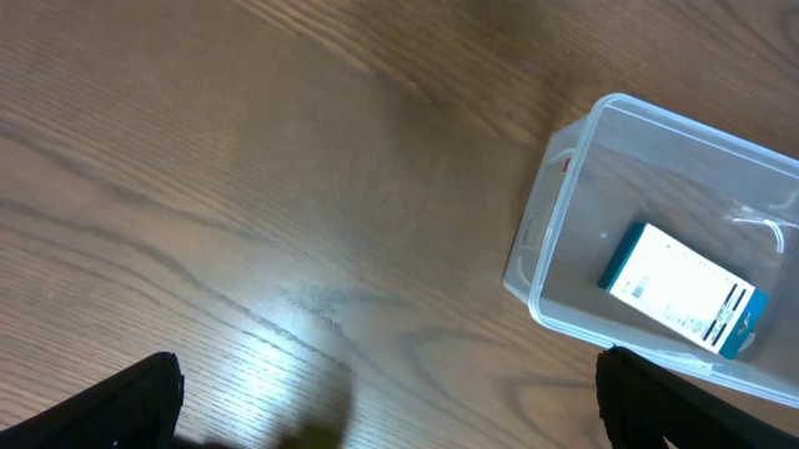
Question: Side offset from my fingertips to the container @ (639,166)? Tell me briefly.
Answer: Should be 24 cm right.

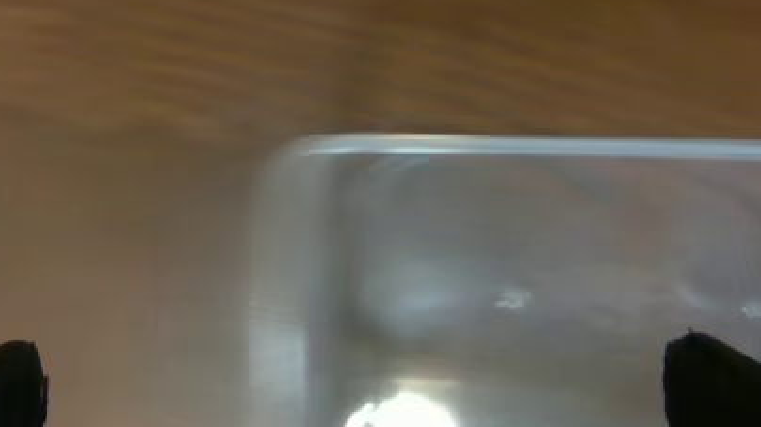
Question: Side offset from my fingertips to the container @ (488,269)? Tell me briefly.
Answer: Should be 6 cm right.

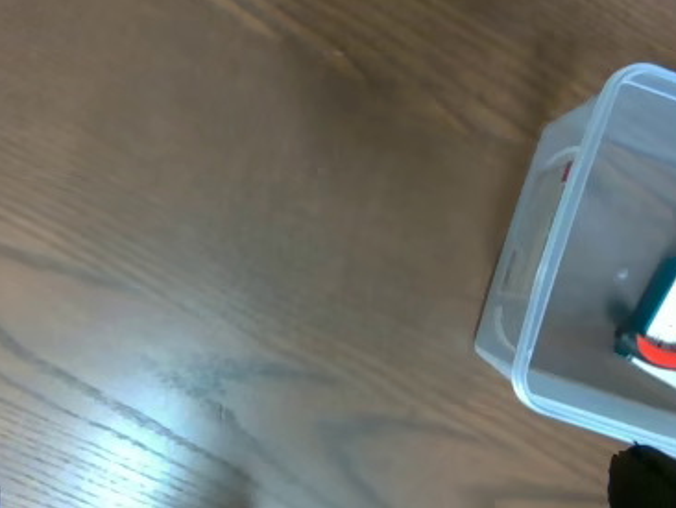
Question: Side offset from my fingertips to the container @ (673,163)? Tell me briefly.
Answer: Should be 24 cm right.

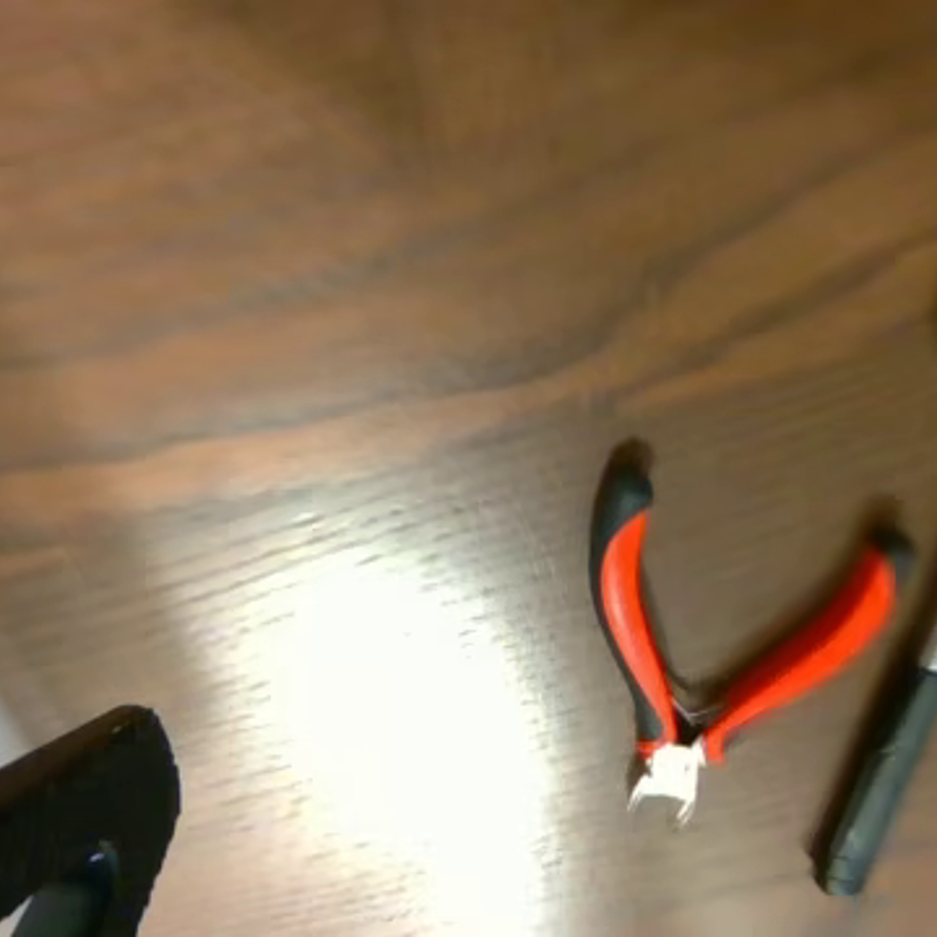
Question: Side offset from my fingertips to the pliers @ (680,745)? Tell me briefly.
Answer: Should be 3 cm right.

